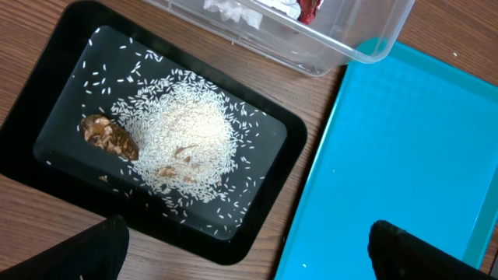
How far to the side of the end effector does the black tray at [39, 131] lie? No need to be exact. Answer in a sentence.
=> The TCP must translate sideways to align with the black tray at [39, 131], by 9 inches to the left.
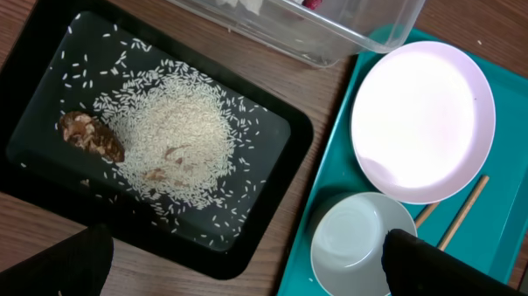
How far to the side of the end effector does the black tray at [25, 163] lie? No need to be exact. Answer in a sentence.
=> The TCP must translate sideways to align with the black tray at [25, 163], by 9 inches to the left.
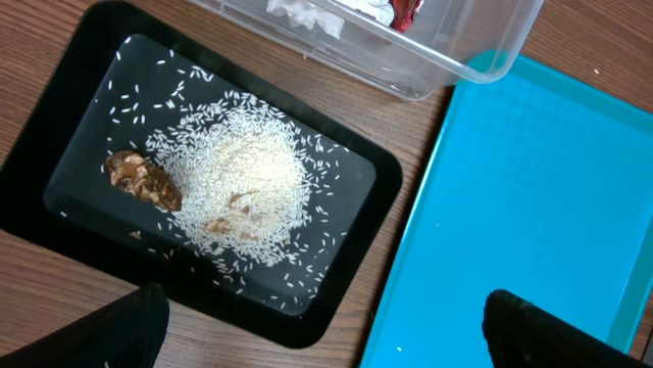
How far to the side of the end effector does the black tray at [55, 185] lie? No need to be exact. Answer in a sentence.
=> The TCP must translate sideways to align with the black tray at [55, 185], by 9 inches to the left.
